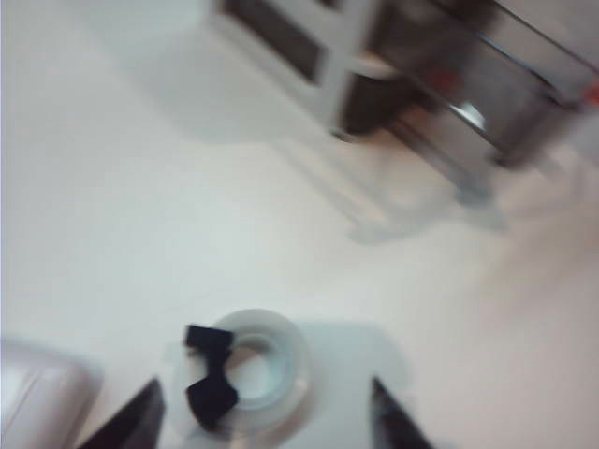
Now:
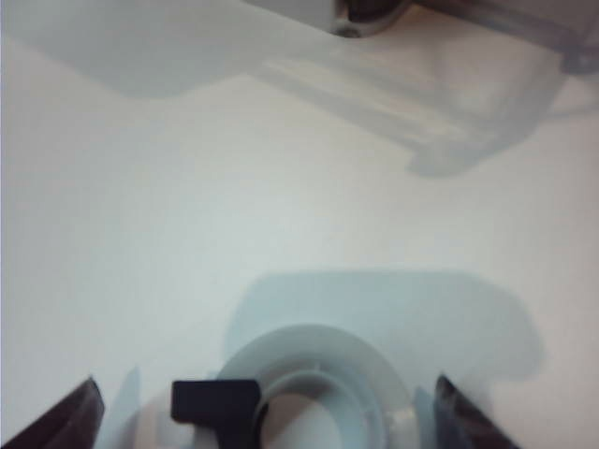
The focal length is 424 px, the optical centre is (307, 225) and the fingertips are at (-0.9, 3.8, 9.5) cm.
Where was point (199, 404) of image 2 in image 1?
[201, 339]
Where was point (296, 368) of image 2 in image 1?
[256, 331]
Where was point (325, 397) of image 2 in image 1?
[264, 352]
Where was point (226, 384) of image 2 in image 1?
[216, 331]
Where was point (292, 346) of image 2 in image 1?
[254, 320]
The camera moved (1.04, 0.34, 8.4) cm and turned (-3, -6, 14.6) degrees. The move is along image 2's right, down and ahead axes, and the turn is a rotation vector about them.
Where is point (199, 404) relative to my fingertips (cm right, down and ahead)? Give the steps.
Match in image 1: (201, 339)
Lens distortion: small
Corrected for the turn = (201, 339) rotated by (3, 6, -14.6) degrees = (276, 331)
Shift in x = 276 − 199 = 77 px
Pixels from centre = 276 − 307 = -31 px
Depth = (focal length × move right − pixels from centre × move ahead) / shift = (424 × 1.04 − (-31) × 8.4) / 77 = (440.96 − (-260.4)) / 77 = 701.36 / 77 = 9.1 cm
Right of the camera = (x − centre x) × depth / focal length = (199 − 307) × 9.1 / 424 = -2.3 cm
Down from the camera = (y − centre y) × depth / focal length = (404 − 225) × 9.1 / 424 = 3.8 cm
From the fingertips = (right, down, depth) − fingertips = (-2.3, 3.8, 9.1) − (-0.9, 3.8, 9.5) = (-1.4, 0.0, -0.4) cm
Between the fingers? yes
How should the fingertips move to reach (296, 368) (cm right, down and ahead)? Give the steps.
Match in image 1: (256, 331)
Lens distortion: small
Corrected for the turn = (256, 331) rotated by (3, 6, -14.6) degrees = (326, 311)
Shift in y = 311 − 368 = -57 px
Pixels from centre = 311 − 225 = 86 px
Depth = (focal length × move down − pixels from centre × move ahead) / shift = (424 × 0.34 − 86 × 8.4) / (-57) = (144.16 − 722.4) / (-57) = -578.24 / (-57) = 10.1 cm
Right of the camera = (x − centre x) × depth / focal length = (296 − 307) × 10.1 / 424 = -0.3 cm
Down from the camera = (y − centre y) × depth / focal length = (368 − 225) × 10.1 / 424 = 3.4 cm
From the fingertips = (right, down, depth) − fingertips = (-0.3, 3.4, 10.1) − (-0.9, 3.8, 9.5) = (0.6, -0.4, 0.6) cm
Between the fingers? maybe
